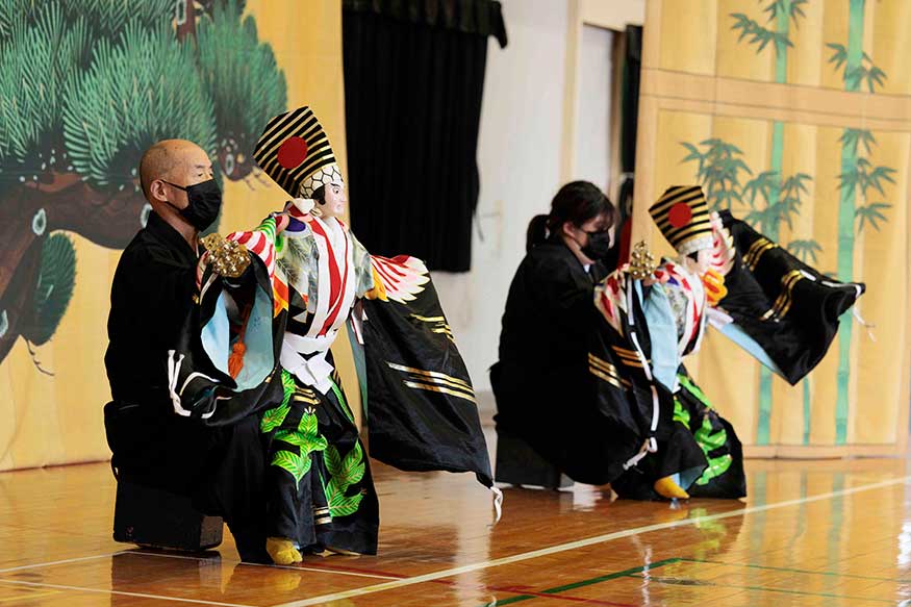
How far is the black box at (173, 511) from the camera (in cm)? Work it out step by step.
Opposite edges: (114, 509), (224, 528)
Physical span ≈ 29.3 cm
Apparent span = √((224 - 114)² + (528 - 509)²) = 112 px
Focal length ≈ 2610 px
Depth = focal length × physical span / apparent span = 2610 × 29.3 / 112 = 682.8 cm
